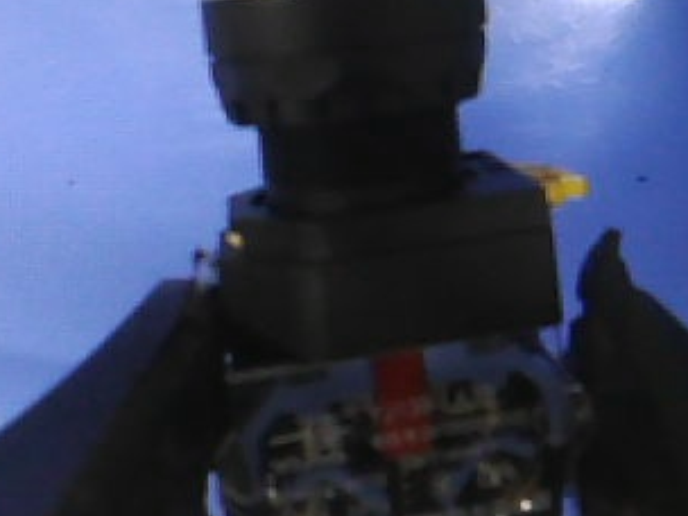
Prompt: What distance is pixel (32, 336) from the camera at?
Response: Its depth is about 23 cm.

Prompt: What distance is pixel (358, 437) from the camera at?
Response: Its depth is about 11 cm.

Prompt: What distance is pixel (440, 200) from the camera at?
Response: Its depth is about 11 cm.

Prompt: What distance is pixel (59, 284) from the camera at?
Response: Its depth is about 23 cm.

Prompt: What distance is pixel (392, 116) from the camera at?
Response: Its depth is about 11 cm.

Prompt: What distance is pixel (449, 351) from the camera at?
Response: Its depth is about 11 cm.

